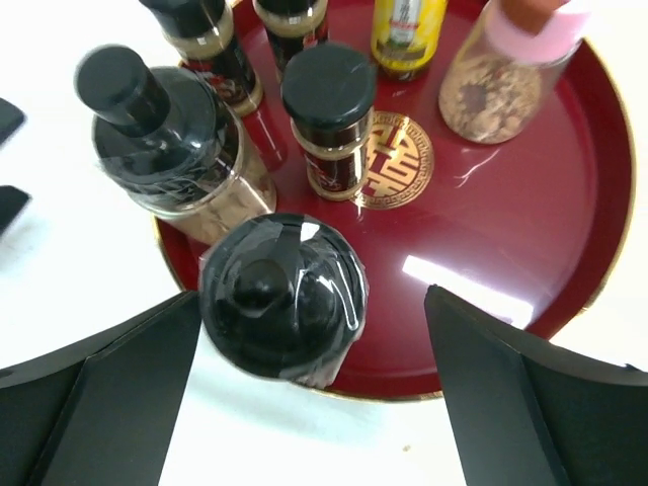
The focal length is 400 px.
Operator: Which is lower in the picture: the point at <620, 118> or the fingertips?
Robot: the fingertips
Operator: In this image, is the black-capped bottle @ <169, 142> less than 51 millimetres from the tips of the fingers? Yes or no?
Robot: no
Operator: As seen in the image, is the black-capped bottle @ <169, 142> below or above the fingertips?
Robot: above
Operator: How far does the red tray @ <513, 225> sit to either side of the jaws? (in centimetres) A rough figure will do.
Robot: 13 centimetres right
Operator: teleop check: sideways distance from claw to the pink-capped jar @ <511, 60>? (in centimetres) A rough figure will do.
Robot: 10 centimetres right
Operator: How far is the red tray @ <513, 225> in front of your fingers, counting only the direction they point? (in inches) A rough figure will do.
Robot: 4 inches
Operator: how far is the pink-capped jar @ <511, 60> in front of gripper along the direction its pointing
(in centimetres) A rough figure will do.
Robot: 11 centimetres
